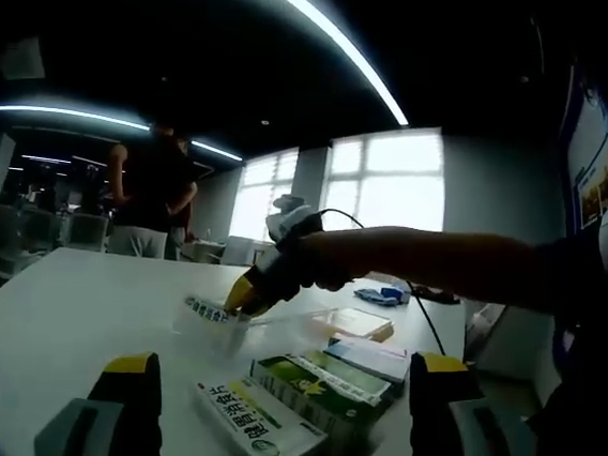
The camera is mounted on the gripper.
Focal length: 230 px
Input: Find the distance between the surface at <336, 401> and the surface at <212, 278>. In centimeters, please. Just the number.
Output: 75.3
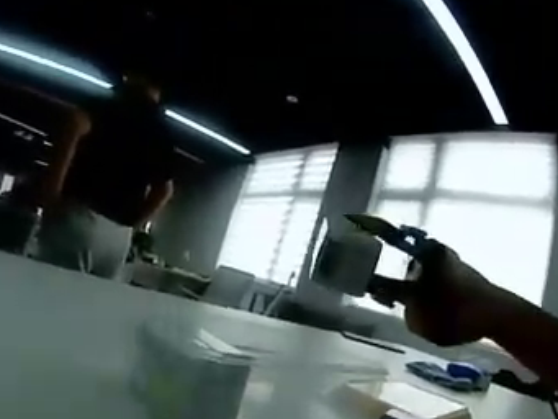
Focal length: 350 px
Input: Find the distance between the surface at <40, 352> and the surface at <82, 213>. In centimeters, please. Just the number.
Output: 111.1
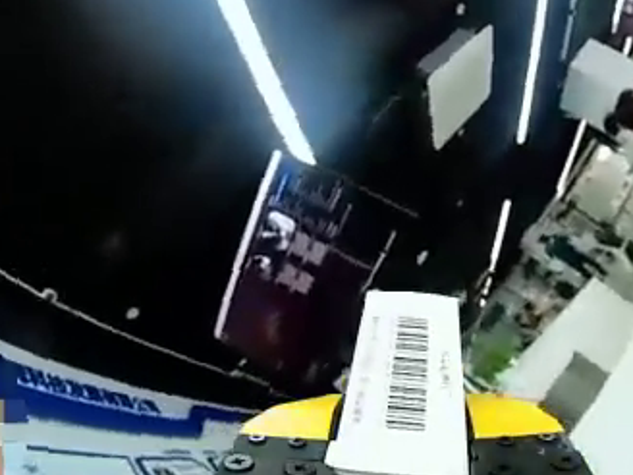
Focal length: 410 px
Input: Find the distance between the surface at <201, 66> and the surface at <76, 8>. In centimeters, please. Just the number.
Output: 79.2
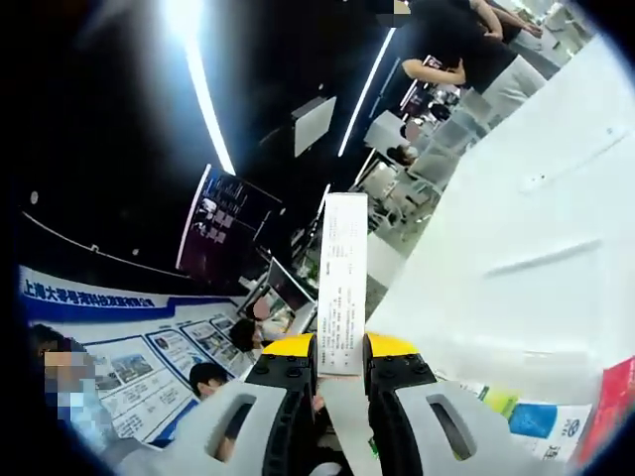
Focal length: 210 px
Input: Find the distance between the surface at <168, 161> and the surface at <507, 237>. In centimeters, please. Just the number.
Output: 258.0
